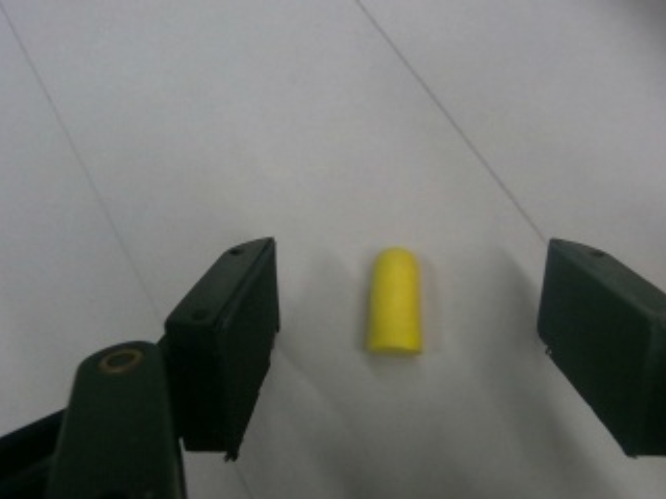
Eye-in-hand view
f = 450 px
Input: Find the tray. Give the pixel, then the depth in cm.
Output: I can't find the tray in this picture.
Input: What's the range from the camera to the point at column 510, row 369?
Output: 10.5cm
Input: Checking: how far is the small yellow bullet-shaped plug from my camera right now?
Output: 10.0cm
